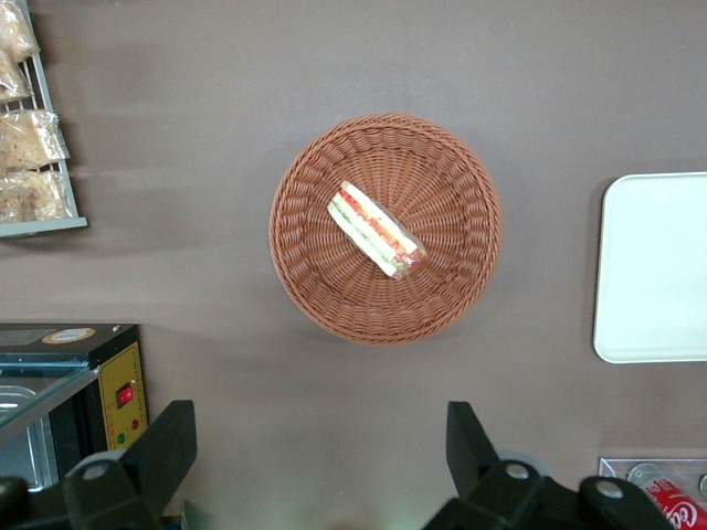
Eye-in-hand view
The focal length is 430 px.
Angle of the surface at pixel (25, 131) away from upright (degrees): 85
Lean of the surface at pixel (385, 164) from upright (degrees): 88
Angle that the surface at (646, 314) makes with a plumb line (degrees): 90
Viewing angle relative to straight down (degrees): 11
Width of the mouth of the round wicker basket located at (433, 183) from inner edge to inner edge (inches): 10.8
